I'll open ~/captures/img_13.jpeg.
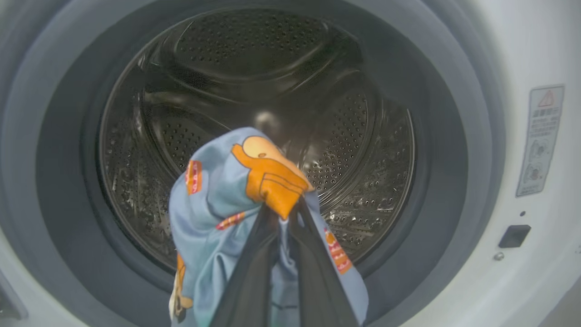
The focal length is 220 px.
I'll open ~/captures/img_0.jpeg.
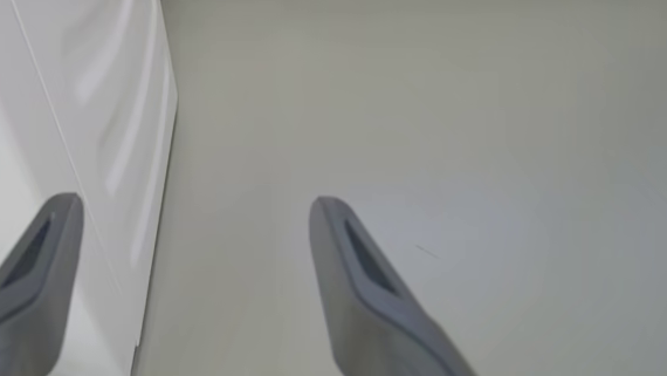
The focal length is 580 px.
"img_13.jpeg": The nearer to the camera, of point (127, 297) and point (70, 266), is point (70, 266).
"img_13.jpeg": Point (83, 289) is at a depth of 161 mm.
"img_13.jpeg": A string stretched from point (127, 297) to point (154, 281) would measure 33 mm.
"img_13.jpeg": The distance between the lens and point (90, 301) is 162 mm.
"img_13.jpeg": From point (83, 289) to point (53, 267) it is 29 mm.
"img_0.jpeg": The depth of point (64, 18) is 296 mm.
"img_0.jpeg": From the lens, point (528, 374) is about 464 mm away.
